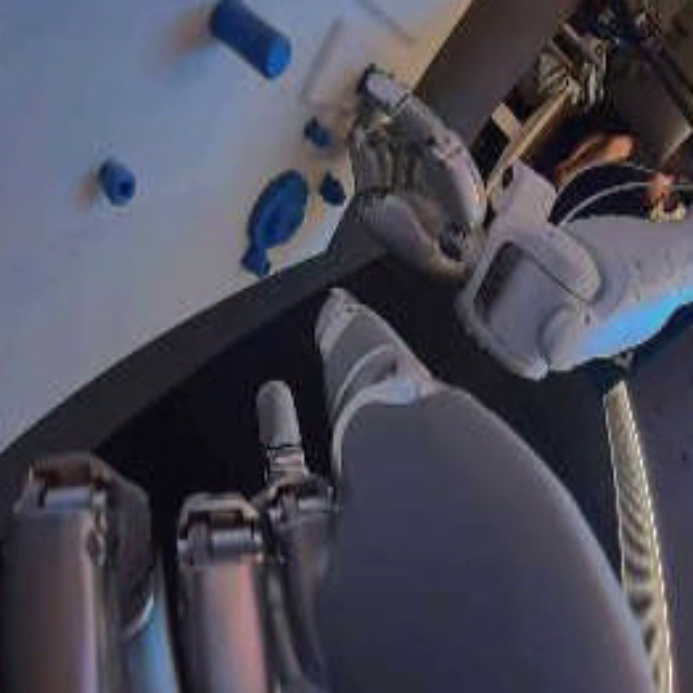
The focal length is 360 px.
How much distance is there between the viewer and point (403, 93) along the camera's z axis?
0.252m

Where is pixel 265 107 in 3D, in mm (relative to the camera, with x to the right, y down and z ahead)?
(-51, -122, 212)

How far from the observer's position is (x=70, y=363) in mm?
191

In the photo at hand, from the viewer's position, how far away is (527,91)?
1.432 metres

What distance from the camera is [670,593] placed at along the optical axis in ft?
3.575

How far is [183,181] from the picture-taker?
0.637 ft

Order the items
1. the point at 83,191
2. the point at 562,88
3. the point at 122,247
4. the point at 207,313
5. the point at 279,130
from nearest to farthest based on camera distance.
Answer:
1. the point at 83,191
2. the point at 122,247
3. the point at 279,130
4. the point at 207,313
5. the point at 562,88

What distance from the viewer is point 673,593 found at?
1.074 meters

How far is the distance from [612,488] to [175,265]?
102.70 inches

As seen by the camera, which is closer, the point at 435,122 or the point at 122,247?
the point at 122,247

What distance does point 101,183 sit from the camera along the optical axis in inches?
5.32

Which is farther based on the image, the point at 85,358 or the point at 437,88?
the point at 437,88

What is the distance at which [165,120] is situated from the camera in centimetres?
15.3

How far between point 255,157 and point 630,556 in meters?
2.281

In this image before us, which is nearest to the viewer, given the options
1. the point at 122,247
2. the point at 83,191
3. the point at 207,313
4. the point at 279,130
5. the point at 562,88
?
the point at 83,191

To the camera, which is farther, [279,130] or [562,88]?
[562,88]

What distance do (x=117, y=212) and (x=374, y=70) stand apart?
0.655ft

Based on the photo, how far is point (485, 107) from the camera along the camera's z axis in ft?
1.951

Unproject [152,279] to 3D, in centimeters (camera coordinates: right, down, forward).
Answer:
(-12.9, -4.1, 22.3)

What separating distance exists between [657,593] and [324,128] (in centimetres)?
208.5

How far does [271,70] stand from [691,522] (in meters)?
2.268

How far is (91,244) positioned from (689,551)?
7.371 ft

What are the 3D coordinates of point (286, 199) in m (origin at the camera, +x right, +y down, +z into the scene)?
(-0.048, -0.097, 0.289)
